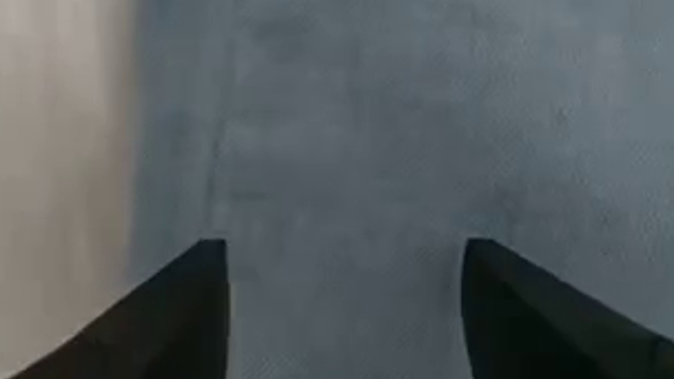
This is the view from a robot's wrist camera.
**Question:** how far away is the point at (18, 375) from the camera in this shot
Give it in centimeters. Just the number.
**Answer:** 6.3

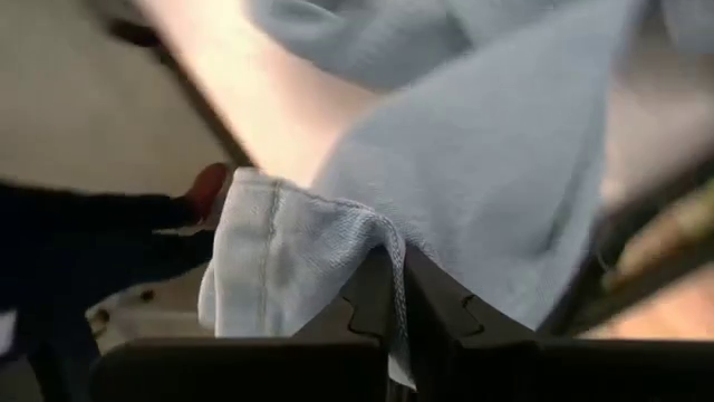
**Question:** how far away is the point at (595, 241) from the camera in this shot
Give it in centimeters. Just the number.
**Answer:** 30.3

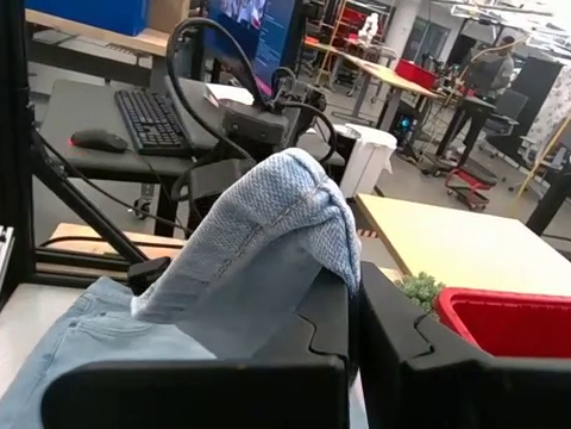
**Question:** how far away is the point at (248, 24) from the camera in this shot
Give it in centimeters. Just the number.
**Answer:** 102.4

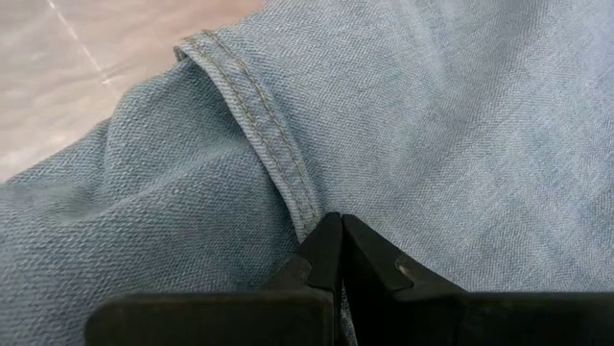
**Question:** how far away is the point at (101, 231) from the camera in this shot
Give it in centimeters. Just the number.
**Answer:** 8.3

